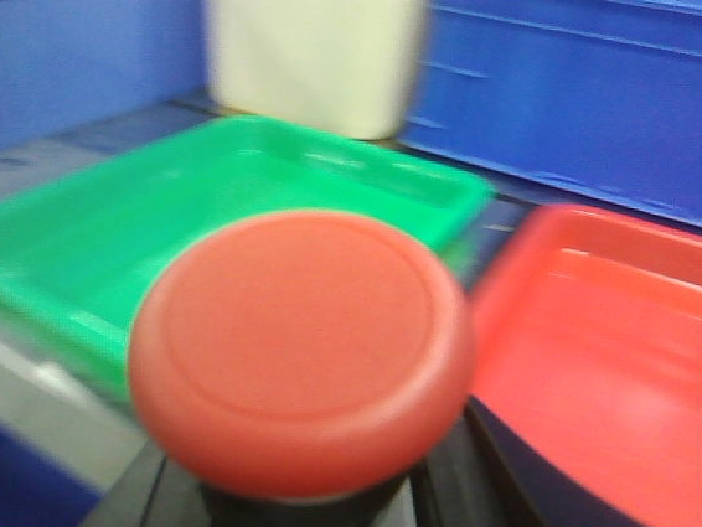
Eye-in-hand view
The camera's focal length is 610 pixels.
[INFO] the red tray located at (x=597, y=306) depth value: 40.5cm
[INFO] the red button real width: 4.3cm
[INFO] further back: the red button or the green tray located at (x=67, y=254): The green tray
